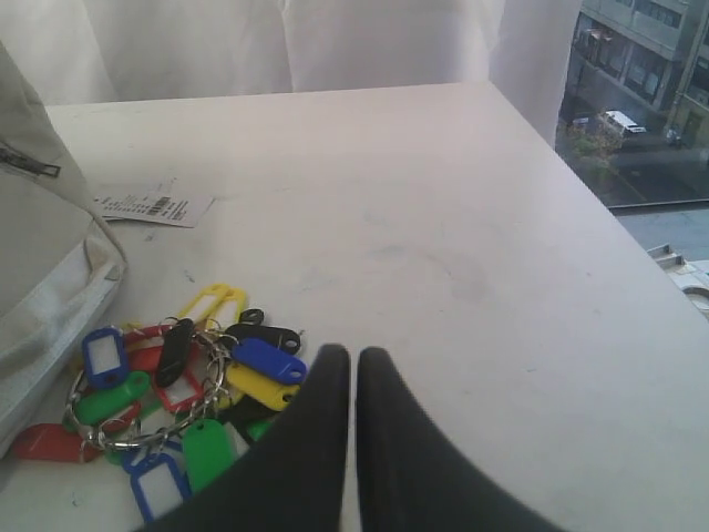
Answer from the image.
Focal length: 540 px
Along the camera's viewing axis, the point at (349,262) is 43 cm out.
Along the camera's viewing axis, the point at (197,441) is 28 cm out.
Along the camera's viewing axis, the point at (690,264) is 145 cm out.
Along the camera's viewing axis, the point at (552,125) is 83 cm out.
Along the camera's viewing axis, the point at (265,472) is 7 cm out.
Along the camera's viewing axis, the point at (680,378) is 33 cm out.
